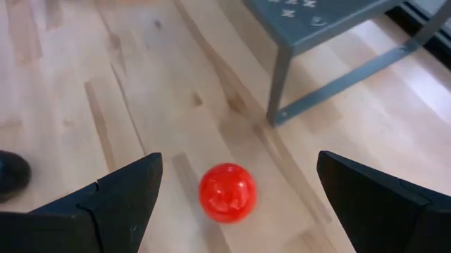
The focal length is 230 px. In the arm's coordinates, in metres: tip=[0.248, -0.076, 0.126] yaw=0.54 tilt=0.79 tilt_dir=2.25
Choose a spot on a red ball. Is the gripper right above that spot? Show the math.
Red ball: at (227, 192)
Spot straight below the gripper: (252, 192)
Error right in the image ≈ -0.022 m
Error up in the image ≈ 0.000 m
Image right, in the arm's axes = (cos(yaw), sin(yaw)) = (cos(0.54), sin(0.54)) = (0.858, 0.514)
Image up, in the arm's axes = (-sin(yaw), cos(yaw)) = (-0.514, 0.858)
Move = error right × image right + error up × image up = -0.022 × (0.858, 0.514) + 0.000 × (-0.514, 0.858) = (-0.019, -0.011) m
Target = tip + move = (0.248, -0.076) + (-0.019, -0.011) = (0.229, -0.087) m
Distance to move = √((-0.019)² + (-0.011)²) = 0.022 m
Lined up (within 0.02 m)? 0.022 ≥ 0.02, so no
